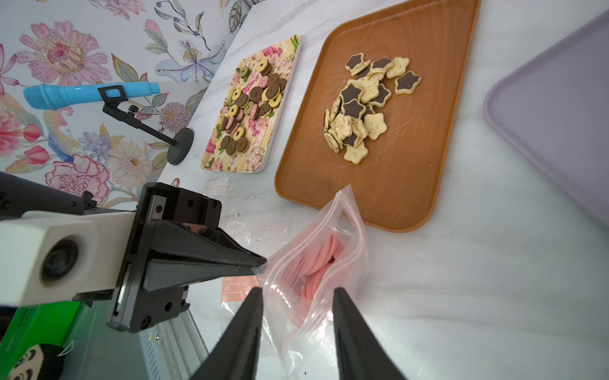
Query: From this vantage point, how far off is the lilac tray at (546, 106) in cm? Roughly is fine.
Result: 19
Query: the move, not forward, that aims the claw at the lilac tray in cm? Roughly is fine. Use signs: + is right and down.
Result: +22, -6
